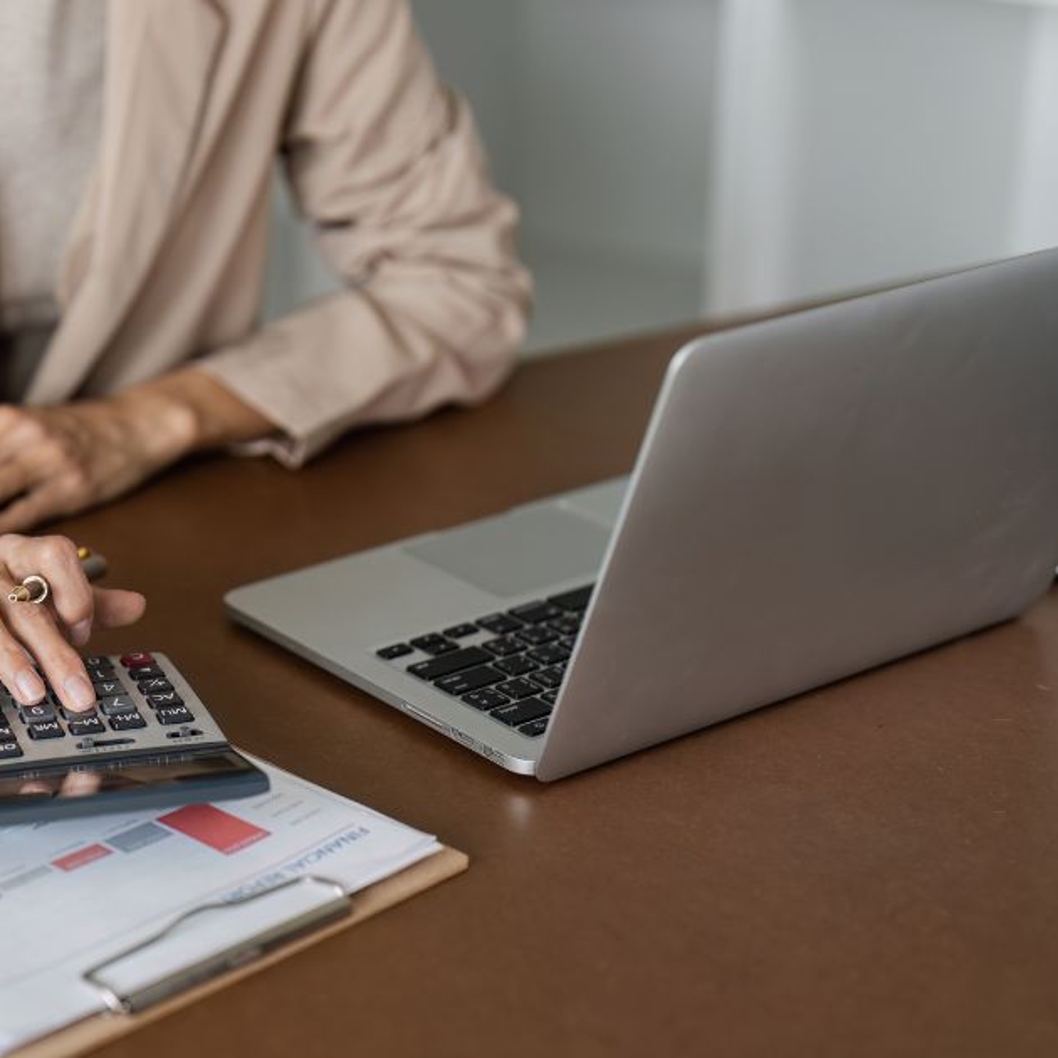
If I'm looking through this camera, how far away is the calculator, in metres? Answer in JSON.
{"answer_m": 1.31}

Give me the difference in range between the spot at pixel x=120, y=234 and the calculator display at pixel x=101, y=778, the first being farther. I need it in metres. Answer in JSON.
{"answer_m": 0.53}

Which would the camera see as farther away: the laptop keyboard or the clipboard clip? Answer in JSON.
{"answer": "laptop keyboard"}

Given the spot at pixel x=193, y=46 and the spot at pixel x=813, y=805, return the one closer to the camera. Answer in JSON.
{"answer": "spot at pixel x=813, y=805"}

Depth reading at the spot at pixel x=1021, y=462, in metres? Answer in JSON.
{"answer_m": 1.41}

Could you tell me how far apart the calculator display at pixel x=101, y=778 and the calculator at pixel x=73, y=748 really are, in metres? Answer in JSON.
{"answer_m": 0.03}

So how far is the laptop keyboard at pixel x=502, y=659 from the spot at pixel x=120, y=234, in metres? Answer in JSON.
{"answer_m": 0.48}

